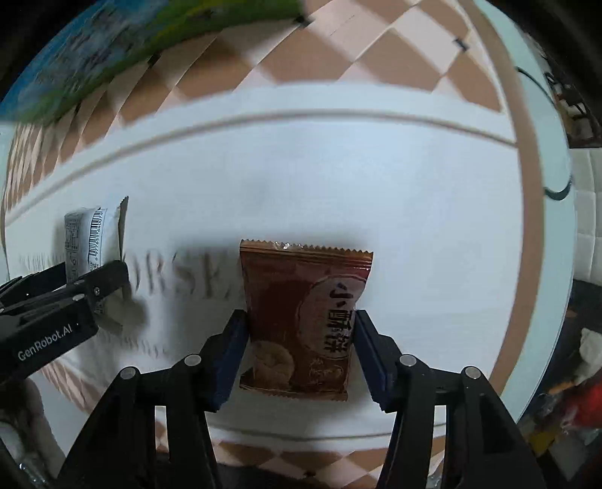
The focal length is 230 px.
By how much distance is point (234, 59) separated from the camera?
107mm

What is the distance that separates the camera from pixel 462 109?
0.10 m

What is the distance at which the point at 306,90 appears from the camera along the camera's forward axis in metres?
0.11

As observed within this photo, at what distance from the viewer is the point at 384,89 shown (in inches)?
4.02
